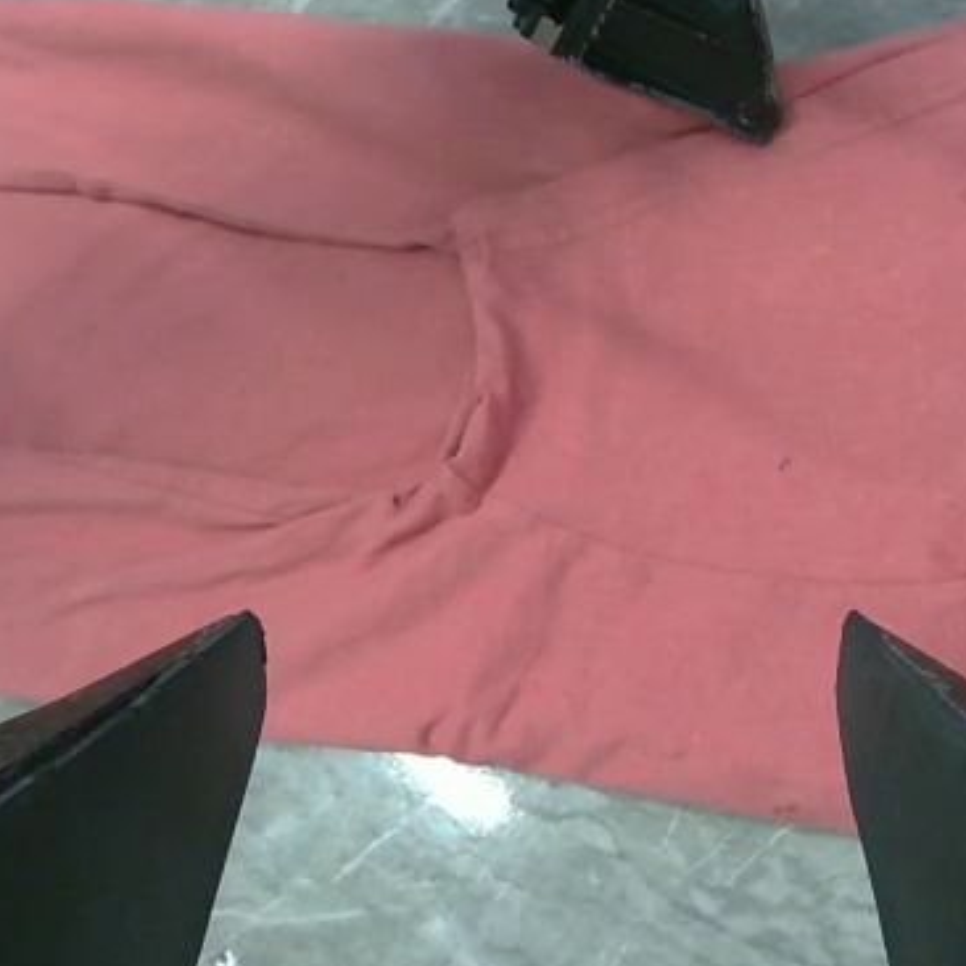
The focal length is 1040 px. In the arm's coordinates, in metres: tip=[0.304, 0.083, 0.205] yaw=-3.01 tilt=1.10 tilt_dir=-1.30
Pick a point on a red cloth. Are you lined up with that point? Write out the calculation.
Red cloth: at (143, 320)
Spot straight below the gripper: (727, 690)
Gap right in the picture ≈ -0.232 m
Gap up in the picture ≈ 0.148 m
Picture right, in the arm's axes = (cos(yaw), sin(yaw)) = (cos(-3.01), sin(-3.01)) = (-0.991, -0.131)
Picture up, in the arm's axes = (-sin(yaw), cos(yaw)) = (0.131, -0.991)
Move = gap right × picture right + gap up × picture up = -0.232 × (-0.991, -0.131) + 0.148 × (0.131, -0.991) = (0.249, -0.116) m
Target = tip + move = (0.304, 0.083) + (0.249, -0.116) = (0.553, -0.033) m
Length of the move = √(0.249² + (-0.116)²) = 0.275 m
Lined up (within 0.02 m)? 0.275 ≥ 0.02, so no
